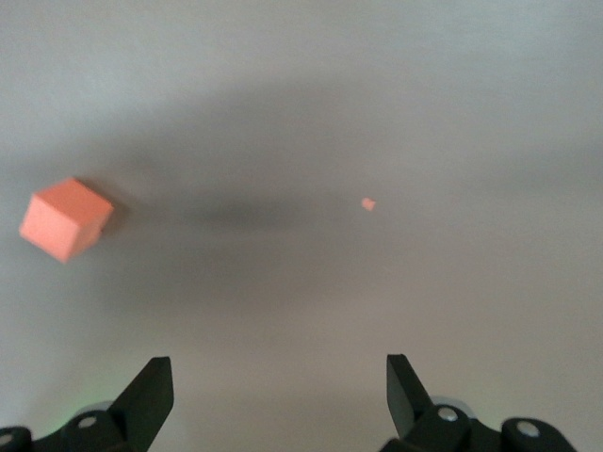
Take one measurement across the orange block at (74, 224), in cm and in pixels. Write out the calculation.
Actual span ≈ 8.9 cm
Opposite edges: (32, 197), (97, 239)
Span in the image = √((97 − 32)² + (239 − 197)²) = 77 px
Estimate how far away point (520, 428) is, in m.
0.095
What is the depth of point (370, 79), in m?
0.345
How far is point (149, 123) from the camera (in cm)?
39.6
